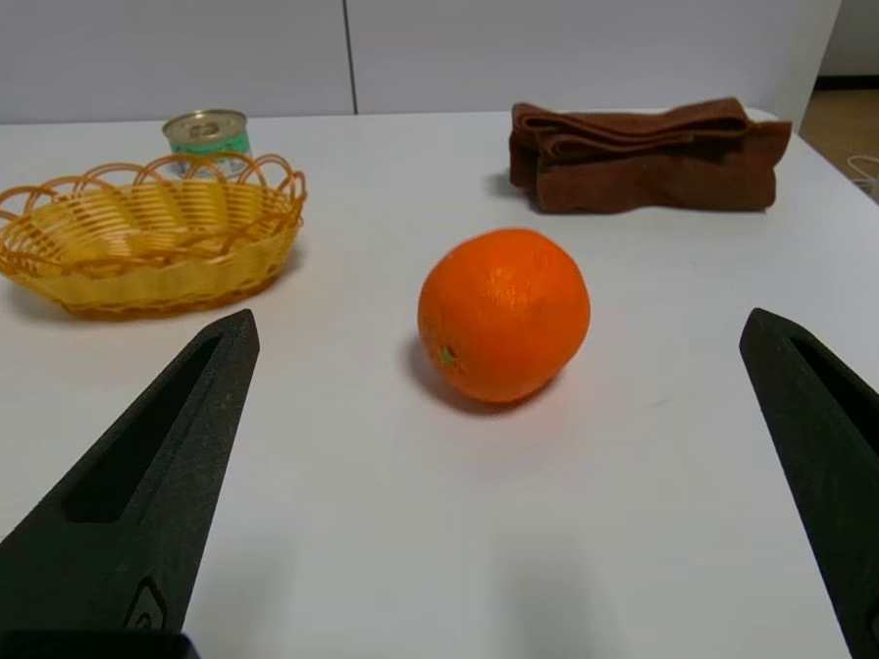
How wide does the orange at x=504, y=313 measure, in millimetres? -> 77 mm.
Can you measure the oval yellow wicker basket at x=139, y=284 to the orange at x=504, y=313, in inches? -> 8.2 in.
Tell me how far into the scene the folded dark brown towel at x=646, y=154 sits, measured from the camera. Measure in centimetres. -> 42.3 cm.
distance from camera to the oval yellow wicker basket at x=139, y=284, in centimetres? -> 34.1 cm.
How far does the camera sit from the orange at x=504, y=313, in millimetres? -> 255 mm.
